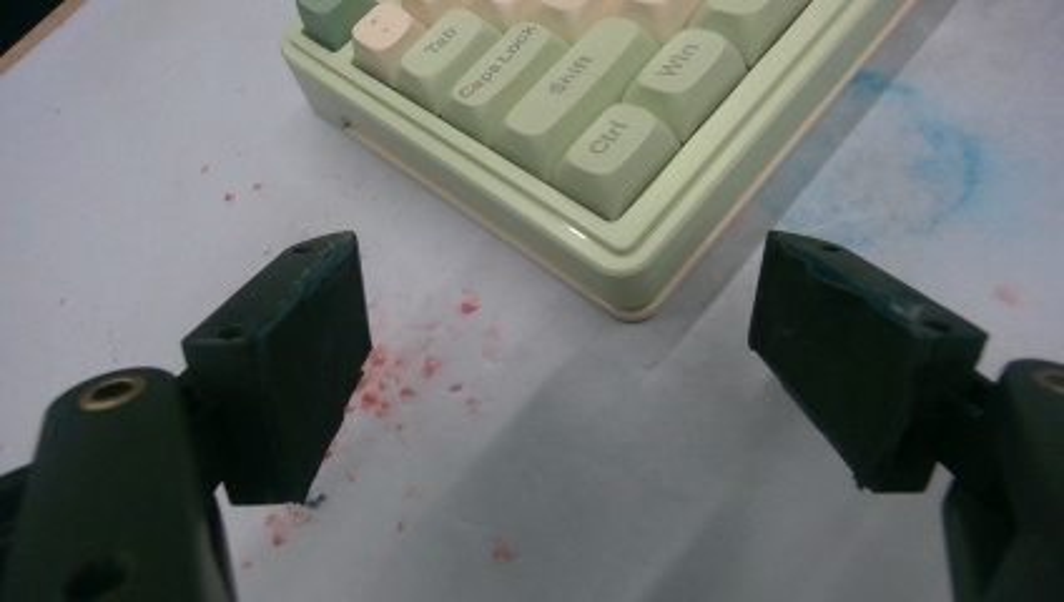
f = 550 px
A grasp on the Ctrl key at <616, 159> requires a jaw opening of about 0.9 in.
From the viewpoint of this photo, the keyboard is 4.5 in away.
